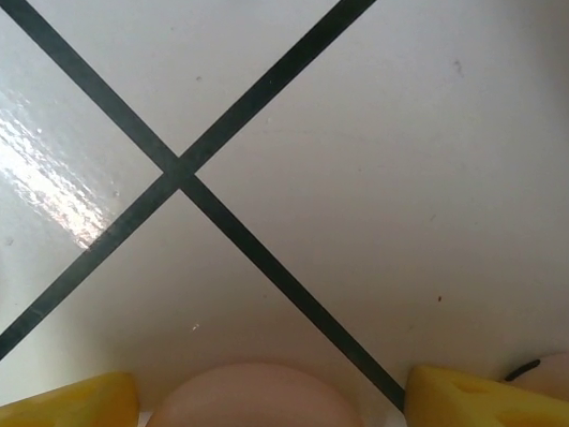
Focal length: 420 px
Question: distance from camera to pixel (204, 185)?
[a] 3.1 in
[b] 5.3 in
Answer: a

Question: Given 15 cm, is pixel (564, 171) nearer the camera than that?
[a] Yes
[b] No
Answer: a

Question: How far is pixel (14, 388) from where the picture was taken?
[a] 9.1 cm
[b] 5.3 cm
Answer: a

